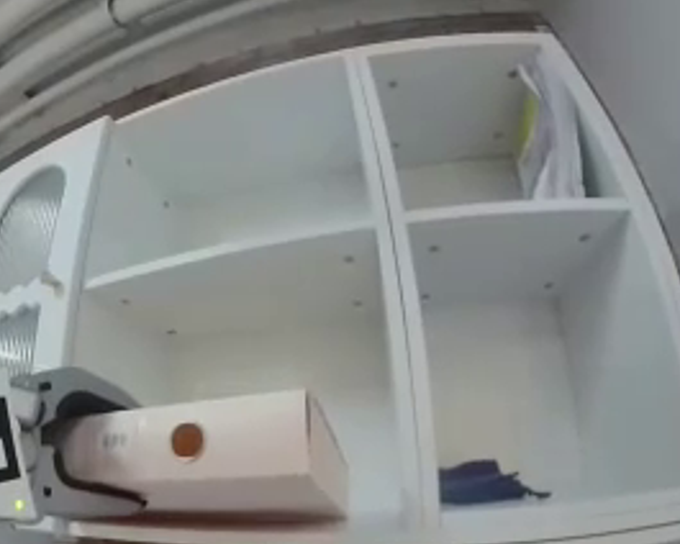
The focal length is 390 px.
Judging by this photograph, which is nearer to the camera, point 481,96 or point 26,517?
point 26,517

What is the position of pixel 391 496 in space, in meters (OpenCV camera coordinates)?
(0.084, 0.312, 0.493)

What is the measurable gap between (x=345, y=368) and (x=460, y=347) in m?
0.180

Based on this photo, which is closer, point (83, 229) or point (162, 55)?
point (83, 229)

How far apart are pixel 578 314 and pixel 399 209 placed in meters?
0.315

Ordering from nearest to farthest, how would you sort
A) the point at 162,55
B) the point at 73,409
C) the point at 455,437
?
the point at 73,409
the point at 455,437
the point at 162,55

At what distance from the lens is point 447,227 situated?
1.441 feet

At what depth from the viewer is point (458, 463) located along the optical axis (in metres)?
0.511

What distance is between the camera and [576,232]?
1.473ft

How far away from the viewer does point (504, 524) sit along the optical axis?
0.895 feet

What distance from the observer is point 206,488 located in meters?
0.230

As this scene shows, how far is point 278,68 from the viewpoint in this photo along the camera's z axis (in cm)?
59.7

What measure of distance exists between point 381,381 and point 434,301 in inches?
5.66

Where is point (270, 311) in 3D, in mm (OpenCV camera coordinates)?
(-103, 57, 580)

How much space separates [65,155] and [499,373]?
78.2 centimetres

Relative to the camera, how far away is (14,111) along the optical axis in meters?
1.109

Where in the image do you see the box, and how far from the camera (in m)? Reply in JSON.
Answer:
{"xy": [232, 458], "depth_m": 0.225}

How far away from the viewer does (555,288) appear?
574 millimetres
